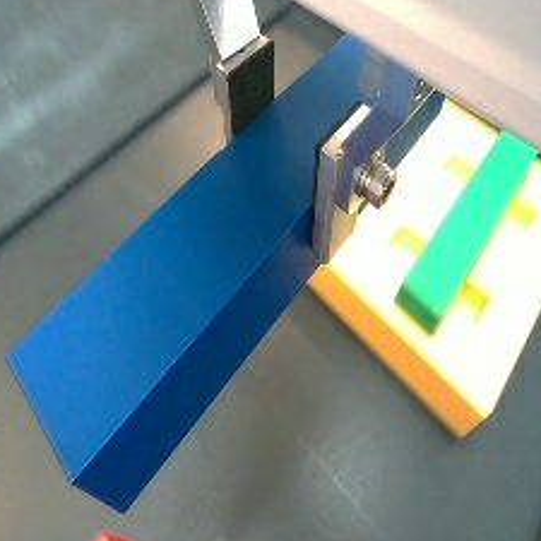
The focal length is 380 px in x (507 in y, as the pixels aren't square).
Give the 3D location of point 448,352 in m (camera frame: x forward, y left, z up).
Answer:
(0.313, -0.149, -0.051)

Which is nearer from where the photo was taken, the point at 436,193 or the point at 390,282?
the point at 390,282

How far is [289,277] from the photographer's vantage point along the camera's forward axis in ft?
0.423

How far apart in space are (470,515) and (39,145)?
0.529m

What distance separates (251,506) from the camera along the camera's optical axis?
313 mm

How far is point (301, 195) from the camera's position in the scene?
4.72 inches

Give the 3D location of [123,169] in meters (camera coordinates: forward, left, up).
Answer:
(0.472, 0.185, 0.096)

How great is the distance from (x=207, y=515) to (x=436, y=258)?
0.252 m

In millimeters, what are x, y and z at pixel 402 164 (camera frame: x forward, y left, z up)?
(409, -144, 87)

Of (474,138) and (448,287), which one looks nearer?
(448,287)

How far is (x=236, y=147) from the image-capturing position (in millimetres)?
131

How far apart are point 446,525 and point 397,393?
8.9cm

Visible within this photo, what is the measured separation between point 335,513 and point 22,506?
0.866 ft

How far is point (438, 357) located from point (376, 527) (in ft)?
0.387

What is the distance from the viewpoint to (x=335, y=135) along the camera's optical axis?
104mm

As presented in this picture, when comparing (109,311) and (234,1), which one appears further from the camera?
(234,1)

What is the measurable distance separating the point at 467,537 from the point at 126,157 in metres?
0.476

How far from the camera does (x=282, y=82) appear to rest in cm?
54.1

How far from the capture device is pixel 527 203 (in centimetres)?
38.0

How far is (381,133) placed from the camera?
0.105m

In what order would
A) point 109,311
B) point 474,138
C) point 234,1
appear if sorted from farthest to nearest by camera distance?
point 474,138 > point 234,1 > point 109,311

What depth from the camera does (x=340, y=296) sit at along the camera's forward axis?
14.31 inches

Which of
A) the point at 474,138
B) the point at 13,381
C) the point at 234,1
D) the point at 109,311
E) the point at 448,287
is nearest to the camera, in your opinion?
the point at 109,311
